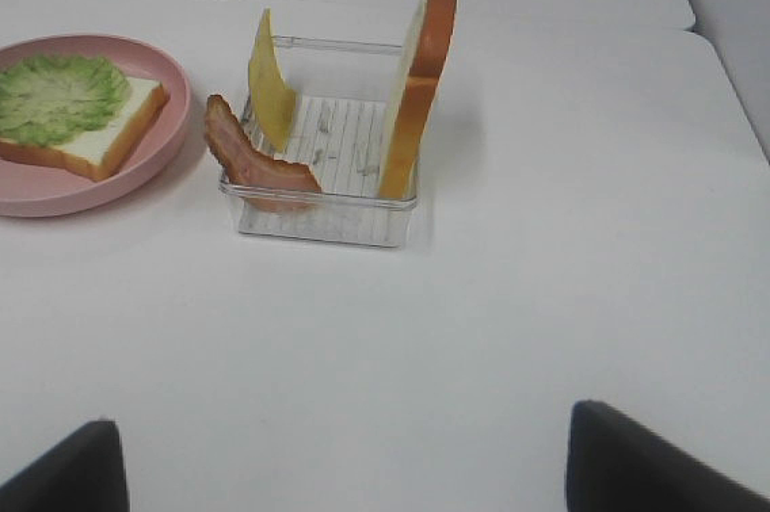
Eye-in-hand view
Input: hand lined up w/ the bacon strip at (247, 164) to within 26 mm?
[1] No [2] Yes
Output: 1
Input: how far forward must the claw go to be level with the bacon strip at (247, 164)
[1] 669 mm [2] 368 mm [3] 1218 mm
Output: 2
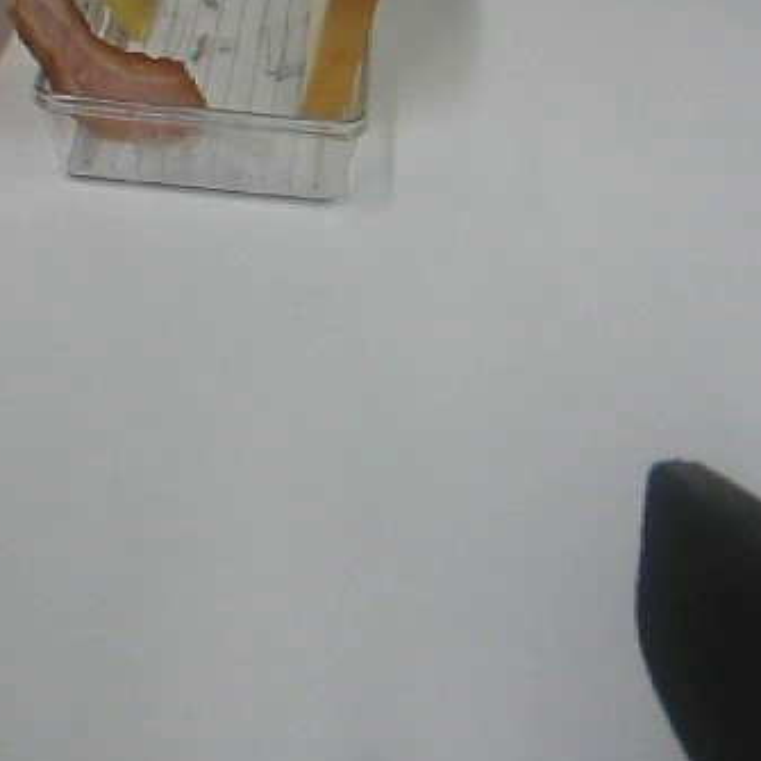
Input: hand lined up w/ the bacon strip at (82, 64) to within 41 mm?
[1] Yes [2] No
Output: 2
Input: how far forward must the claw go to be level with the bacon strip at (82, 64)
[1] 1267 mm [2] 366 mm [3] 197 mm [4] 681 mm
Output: 2
